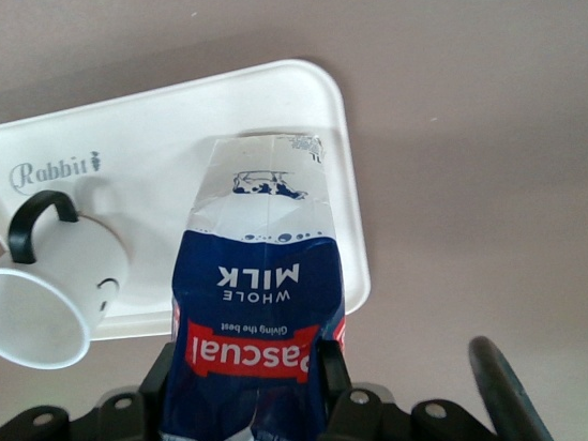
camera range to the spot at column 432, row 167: 30.4 cm
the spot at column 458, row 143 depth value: 29.4 cm
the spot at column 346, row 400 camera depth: 11.5 cm
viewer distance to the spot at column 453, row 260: 34.5 cm
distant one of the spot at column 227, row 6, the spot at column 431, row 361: the spot at column 431, row 361
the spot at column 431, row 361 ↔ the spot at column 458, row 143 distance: 22.0 cm
